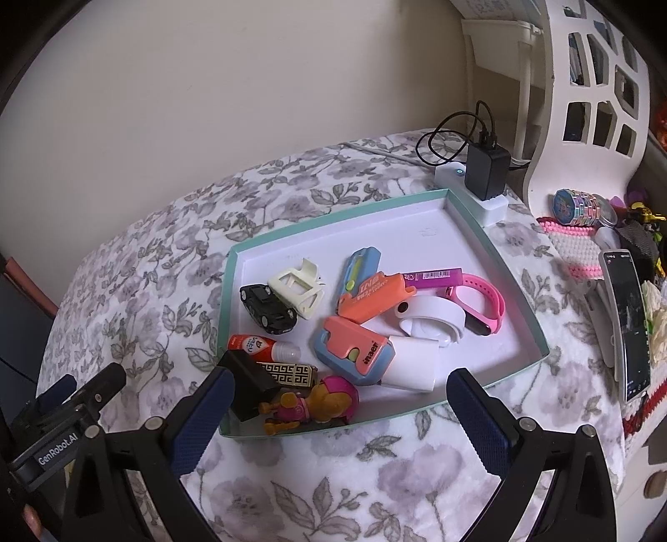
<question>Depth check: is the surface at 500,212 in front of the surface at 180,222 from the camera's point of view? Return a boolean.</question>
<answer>true</answer>
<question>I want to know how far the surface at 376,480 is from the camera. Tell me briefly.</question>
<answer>From the lens, the surface at 376,480 is about 16.5 centimetres away.</answer>
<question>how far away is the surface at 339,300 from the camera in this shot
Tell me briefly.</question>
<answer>The range from the camera to the surface at 339,300 is 24.0 centimetres.</answer>
